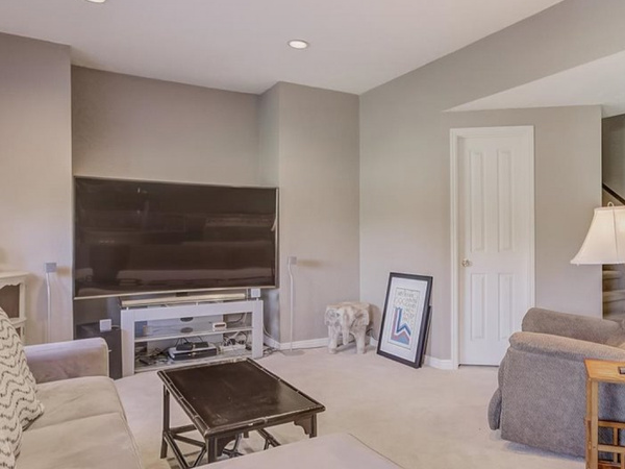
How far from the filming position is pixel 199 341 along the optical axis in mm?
4655

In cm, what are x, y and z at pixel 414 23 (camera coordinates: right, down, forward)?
(71, -146, 320)

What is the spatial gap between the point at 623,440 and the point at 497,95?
7.87 feet

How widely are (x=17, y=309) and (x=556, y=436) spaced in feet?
12.4

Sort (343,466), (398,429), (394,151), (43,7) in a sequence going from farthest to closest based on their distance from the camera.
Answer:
(394,151)
(43,7)
(398,429)
(343,466)

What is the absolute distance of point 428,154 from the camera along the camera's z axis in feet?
13.3

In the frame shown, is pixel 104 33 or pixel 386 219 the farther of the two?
pixel 386 219

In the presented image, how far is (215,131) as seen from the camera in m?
5.07

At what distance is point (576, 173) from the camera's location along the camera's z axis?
3556 millimetres

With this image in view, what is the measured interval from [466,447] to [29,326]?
327 centimetres

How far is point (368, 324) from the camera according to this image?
4630 mm

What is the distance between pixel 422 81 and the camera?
4.08m

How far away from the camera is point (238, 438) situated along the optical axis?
2231mm

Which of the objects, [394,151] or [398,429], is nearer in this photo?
[398,429]

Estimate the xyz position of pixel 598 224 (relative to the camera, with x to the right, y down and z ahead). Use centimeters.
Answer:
(147, -5, 223)

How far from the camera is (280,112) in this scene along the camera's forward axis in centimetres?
467

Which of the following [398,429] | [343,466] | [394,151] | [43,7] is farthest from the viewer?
[394,151]

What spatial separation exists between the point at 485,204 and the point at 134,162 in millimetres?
3265

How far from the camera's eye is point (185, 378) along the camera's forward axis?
8.09 feet

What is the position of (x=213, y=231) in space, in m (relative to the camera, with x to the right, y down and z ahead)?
(-0.87, -0.02, 4.55)

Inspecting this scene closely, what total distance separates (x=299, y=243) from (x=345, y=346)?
112 centimetres

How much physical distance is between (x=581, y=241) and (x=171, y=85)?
4054 mm
